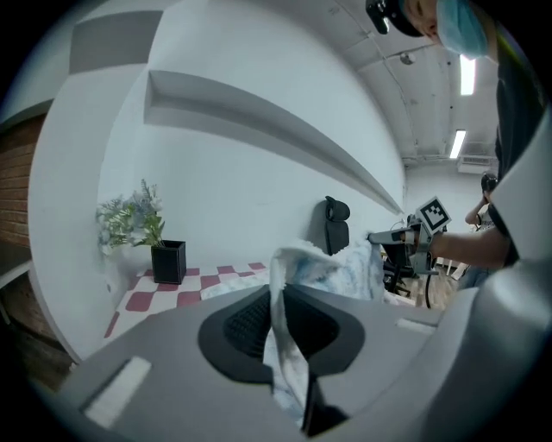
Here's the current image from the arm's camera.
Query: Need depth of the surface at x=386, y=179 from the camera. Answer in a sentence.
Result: The depth at the surface at x=386, y=179 is 137.5 centimetres.
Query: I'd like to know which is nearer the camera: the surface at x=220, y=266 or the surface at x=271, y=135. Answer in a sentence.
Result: For the surface at x=220, y=266 versus the surface at x=271, y=135, closer to the camera is the surface at x=220, y=266.
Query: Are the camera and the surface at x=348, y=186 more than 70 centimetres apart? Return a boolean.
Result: true
